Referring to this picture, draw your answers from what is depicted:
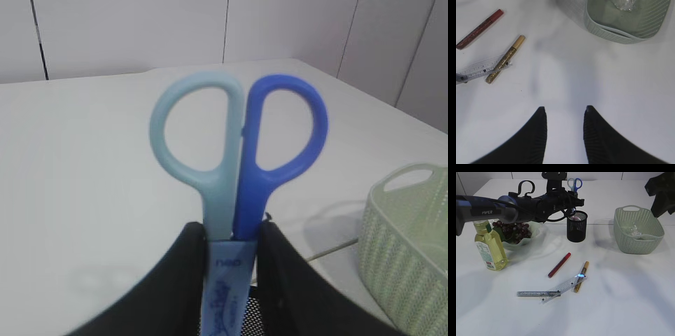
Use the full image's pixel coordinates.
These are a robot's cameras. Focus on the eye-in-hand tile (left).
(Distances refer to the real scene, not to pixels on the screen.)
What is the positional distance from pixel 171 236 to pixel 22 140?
0.28m

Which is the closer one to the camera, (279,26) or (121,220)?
(121,220)

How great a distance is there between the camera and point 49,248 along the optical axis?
33.7 cm

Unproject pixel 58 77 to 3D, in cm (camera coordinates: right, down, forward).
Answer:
(-34.5, -16.4, 72.2)

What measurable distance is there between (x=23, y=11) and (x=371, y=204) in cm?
67.1

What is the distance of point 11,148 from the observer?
474mm

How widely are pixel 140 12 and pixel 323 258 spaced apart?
611 mm

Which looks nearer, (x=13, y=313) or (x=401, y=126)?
(x=13, y=313)

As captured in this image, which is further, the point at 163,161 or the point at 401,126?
the point at 401,126

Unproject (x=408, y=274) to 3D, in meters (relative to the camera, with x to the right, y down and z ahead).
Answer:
(0.138, 0.088, 0.260)

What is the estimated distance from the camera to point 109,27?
711 millimetres

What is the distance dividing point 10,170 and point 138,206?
0.18 meters

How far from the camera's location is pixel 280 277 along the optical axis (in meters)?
0.08

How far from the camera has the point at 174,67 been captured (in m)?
0.81

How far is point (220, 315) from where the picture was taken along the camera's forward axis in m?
0.12

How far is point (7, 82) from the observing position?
68.5 cm

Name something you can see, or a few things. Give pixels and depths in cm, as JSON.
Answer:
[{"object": "scissors", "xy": [238, 140], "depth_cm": 10.2}]

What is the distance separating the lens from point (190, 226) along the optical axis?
115 mm
